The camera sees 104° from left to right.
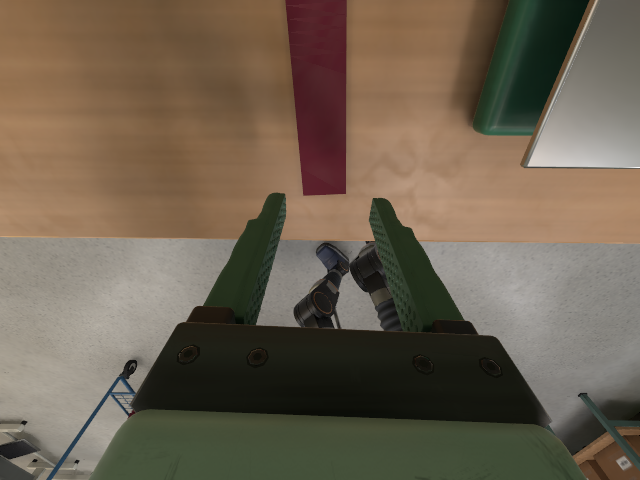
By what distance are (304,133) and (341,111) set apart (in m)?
0.034

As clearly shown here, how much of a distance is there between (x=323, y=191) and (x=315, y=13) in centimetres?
12.5

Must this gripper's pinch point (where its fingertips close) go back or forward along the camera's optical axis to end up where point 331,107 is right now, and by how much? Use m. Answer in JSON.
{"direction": "forward", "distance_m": 0.030}

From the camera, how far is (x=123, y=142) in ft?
0.705

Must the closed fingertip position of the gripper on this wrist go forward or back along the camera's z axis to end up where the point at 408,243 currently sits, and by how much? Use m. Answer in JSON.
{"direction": "back", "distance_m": 0.050}

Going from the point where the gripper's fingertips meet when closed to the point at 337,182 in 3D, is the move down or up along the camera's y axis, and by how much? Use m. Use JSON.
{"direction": "up", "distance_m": 0.031}

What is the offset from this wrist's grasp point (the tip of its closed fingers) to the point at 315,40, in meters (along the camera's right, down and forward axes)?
(-0.009, -0.117, 0.008)

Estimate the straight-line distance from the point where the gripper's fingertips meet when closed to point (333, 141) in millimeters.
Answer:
75

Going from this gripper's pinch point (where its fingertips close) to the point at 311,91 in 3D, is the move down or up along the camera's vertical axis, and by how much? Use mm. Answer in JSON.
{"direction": "up", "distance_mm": 91}

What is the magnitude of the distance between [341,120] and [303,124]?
0.031m

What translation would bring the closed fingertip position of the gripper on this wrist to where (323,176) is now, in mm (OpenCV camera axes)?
(-2, -35, 60)

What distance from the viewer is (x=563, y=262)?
133.7 cm

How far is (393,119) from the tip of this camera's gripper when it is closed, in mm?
99

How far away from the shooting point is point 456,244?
128.6 cm

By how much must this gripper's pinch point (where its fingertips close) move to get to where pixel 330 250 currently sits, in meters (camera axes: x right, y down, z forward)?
(0.047, 0.074, 1.092)

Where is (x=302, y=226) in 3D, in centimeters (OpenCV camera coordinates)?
(-1.8, -1.4, 25.6)

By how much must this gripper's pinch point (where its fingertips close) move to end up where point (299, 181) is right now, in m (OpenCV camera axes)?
(-0.024, -0.032, 0.064)

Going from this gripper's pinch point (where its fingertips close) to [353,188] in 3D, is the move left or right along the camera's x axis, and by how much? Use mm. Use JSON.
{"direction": "right", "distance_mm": 26}

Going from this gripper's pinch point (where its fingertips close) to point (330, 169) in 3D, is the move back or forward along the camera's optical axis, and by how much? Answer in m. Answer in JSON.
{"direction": "forward", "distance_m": 0.056}

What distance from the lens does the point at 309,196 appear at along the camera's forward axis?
239 millimetres
